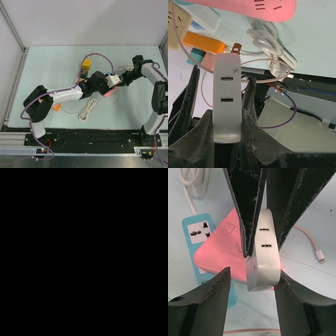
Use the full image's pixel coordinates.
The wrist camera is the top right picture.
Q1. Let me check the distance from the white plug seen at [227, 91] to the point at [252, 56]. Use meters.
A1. That's roughly 0.379 meters.

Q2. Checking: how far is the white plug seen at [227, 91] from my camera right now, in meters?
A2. I'd say 0.122 meters.

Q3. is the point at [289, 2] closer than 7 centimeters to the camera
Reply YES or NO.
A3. NO.

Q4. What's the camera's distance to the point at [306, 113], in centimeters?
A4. I'd estimate 102.9 centimeters.

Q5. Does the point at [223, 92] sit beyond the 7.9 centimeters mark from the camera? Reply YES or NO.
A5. YES.

